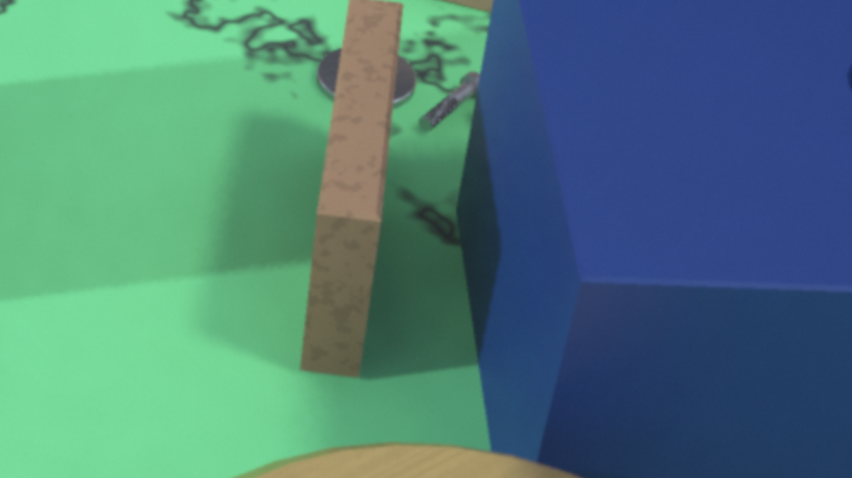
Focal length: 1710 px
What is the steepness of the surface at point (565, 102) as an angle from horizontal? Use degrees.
0
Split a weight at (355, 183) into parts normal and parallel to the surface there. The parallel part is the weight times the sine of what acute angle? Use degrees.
0
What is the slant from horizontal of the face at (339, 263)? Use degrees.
90
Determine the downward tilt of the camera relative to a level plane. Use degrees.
41
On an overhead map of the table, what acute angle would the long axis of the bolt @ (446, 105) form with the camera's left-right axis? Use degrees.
56
